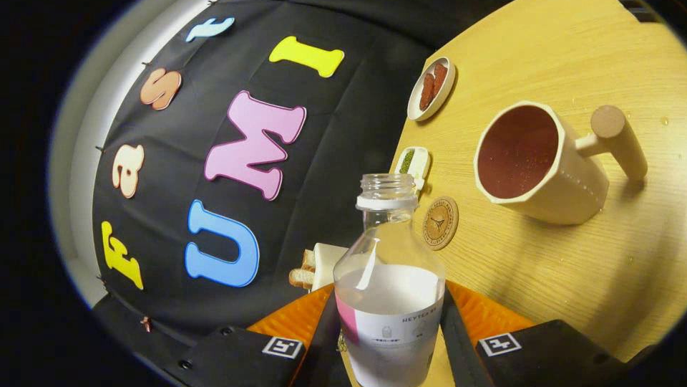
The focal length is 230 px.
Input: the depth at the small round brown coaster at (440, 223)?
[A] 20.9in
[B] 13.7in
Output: B
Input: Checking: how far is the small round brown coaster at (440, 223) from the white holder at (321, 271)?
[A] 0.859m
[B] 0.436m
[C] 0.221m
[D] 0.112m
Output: C
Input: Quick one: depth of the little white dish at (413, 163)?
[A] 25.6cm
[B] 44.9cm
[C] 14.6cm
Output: B
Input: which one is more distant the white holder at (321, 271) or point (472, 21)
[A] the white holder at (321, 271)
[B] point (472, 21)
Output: B
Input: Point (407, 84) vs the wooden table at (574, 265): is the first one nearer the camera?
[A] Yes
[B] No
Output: B
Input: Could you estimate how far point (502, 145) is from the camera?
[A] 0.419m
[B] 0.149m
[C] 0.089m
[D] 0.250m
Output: B
